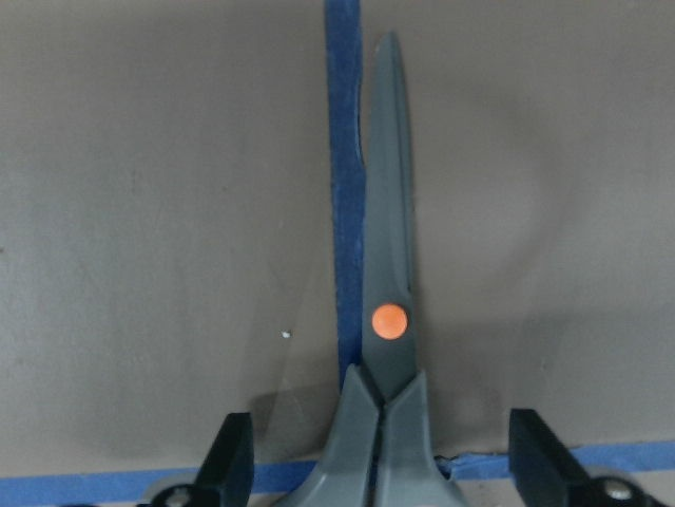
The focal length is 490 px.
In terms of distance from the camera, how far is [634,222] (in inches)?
5.91

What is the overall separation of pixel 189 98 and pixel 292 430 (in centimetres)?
10.4

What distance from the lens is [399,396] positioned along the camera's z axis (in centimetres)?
14.9

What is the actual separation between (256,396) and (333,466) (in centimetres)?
3.1

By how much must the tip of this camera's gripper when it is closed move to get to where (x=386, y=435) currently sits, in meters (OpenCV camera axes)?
(0.002, -0.003, -0.012)

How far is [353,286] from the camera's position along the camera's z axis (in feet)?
0.486

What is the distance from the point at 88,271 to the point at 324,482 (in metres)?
0.095

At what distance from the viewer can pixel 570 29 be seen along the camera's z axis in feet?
0.470

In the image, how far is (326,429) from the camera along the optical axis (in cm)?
15.3

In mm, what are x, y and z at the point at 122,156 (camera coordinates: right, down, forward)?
(-64, -28, 141)

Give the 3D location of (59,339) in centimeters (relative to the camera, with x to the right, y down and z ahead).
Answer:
(-8.5, 2.6, 14.6)

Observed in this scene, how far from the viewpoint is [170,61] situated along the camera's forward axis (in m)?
0.139

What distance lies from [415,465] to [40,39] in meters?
0.165

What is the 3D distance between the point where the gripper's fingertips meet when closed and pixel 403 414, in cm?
1.6

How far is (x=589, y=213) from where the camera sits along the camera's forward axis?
149 mm

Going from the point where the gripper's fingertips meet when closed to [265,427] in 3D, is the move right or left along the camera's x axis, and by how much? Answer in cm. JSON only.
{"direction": "left", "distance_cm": 3.6}

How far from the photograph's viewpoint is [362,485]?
149mm

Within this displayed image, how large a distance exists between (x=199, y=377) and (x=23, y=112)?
92 mm

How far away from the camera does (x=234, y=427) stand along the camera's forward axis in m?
0.138

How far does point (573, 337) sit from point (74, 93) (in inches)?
6.54

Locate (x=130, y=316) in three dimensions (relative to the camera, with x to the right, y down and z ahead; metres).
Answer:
(-0.064, 0.019, 0.146)
